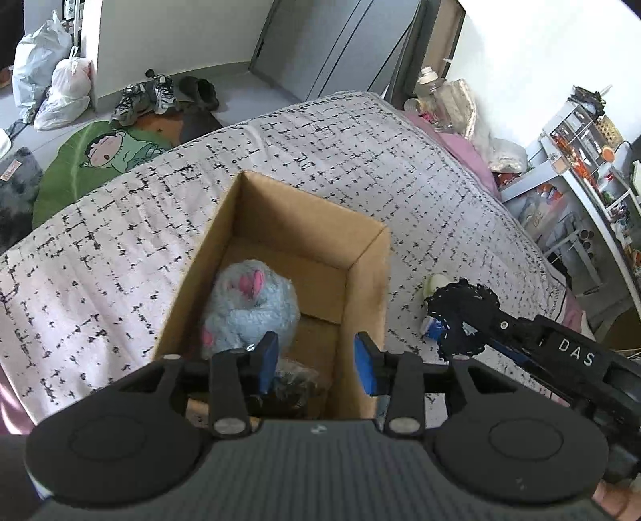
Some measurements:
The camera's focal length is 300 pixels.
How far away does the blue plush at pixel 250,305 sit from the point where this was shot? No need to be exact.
about 23 centimeters
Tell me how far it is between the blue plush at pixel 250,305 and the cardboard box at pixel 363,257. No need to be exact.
about 13 centimeters
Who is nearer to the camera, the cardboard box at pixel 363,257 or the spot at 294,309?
the spot at 294,309
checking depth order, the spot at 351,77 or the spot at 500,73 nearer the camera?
the spot at 500,73
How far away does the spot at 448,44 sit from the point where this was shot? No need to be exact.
about 82 centimeters
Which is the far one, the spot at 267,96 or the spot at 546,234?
the spot at 267,96
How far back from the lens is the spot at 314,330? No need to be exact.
about 30 centimeters
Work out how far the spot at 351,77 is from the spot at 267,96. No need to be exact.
about 44 centimeters
